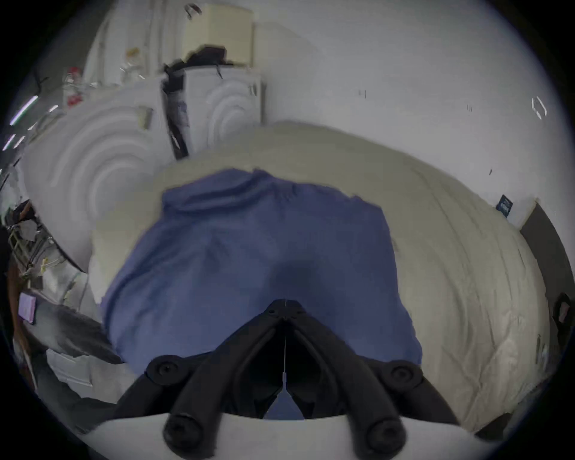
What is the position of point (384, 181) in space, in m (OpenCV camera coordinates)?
(0.273, -0.140, 0.417)

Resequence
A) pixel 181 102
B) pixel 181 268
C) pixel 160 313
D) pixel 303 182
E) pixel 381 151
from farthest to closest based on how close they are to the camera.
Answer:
pixel 381 151 > pixel 181 102 > pixel 303 182 > pixel 181 268 > pixel 160 313

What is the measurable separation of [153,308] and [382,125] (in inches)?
46.08

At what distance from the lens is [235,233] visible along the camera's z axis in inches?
10.26

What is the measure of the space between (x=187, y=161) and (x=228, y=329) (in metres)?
0.493

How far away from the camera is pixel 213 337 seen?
0.158 m

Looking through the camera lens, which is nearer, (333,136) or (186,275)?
(186,275)

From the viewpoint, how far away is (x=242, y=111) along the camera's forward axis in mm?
743

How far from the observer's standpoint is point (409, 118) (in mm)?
646

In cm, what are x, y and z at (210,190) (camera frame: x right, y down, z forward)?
(-15.7, -8.1, 31.8)

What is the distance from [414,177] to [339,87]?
0.688 metres

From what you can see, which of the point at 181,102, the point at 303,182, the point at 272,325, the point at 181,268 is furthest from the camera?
the point at 181,102

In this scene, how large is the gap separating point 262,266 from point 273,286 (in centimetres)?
3.2

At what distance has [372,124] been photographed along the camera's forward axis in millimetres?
778

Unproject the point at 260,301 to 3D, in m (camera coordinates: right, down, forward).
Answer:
(-0.033, 0.085, 0.192)

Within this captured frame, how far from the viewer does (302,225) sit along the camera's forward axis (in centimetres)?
28.1

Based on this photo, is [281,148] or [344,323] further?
[281,148]

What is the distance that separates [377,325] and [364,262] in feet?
0.313

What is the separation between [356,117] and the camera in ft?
2.617

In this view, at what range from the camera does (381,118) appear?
0.732 meters

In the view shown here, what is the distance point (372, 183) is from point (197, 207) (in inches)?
16.25

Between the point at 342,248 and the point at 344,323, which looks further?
the point at 342,248

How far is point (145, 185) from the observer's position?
1.166 feet
